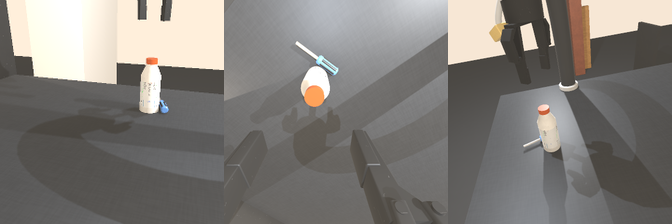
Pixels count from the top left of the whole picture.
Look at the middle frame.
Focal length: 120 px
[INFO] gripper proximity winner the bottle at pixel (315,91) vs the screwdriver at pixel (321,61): The bottle
